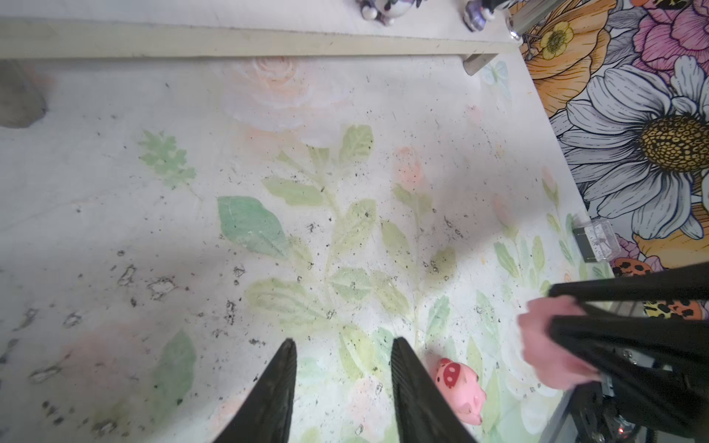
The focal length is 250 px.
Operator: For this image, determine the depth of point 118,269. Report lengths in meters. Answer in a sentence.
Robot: Point 118,269 lies at roughly 0.124 m from the camera.
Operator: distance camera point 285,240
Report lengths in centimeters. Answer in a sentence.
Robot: In this image, the depth of point 285,240 is roughly 17.0 cm.
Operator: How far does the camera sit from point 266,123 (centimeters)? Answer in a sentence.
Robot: Measured from the camera, point 266,123 is 18.5 cm away.
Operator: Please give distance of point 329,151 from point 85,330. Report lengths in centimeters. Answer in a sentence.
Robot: Point 329,151 and point 85,330 sit about 17.2 cm from each other.
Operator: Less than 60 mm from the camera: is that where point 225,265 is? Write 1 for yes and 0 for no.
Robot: 0
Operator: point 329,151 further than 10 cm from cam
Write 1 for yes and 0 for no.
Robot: 1
